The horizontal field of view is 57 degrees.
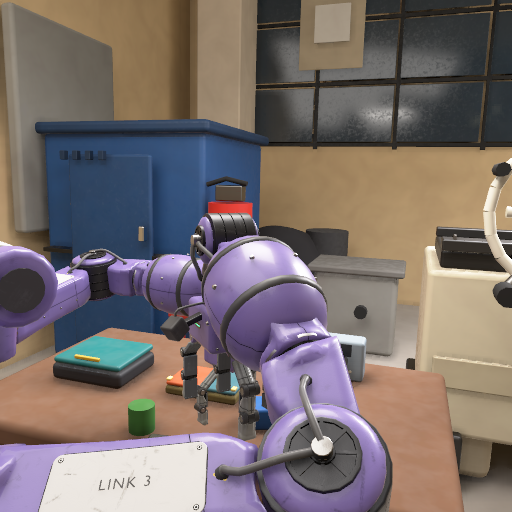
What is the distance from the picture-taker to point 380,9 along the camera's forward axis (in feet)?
16.140

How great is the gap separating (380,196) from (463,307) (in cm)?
336.9

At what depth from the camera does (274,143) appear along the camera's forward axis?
5496 millimetres

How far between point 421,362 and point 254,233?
176.0 cm

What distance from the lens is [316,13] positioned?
508.1 cm

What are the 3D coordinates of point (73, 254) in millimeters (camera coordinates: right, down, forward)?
(-1261, -10, 3274)

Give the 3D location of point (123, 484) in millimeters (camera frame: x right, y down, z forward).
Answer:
(-98, 169, 350)

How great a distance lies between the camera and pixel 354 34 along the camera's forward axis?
16.503ft

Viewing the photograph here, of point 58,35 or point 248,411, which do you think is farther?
point 58,35

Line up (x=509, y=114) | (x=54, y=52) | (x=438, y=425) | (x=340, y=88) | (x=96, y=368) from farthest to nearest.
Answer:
(x=340, y=88) → (x=509, y=114) → (x=54, y=52) → (x=96, y=368) → (x=438, y=425)

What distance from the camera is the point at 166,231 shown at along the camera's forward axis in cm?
314.3

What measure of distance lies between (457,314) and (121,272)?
1.557 meters

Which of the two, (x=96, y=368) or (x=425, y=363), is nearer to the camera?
(x=96, y=368)

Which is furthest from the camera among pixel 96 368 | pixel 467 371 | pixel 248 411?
pixel 467 371

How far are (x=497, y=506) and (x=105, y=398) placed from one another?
179.0 centimetres

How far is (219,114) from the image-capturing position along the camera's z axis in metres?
5.100

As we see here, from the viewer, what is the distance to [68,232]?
339.4cm

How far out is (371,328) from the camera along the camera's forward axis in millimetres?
3716

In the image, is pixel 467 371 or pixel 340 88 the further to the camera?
pixel 340 88

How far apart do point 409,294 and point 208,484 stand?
525.2 cm

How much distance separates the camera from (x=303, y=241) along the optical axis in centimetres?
467.3

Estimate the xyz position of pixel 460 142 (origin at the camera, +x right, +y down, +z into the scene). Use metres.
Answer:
(2.114, -1.173, 4.901)

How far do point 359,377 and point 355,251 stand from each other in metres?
4.165
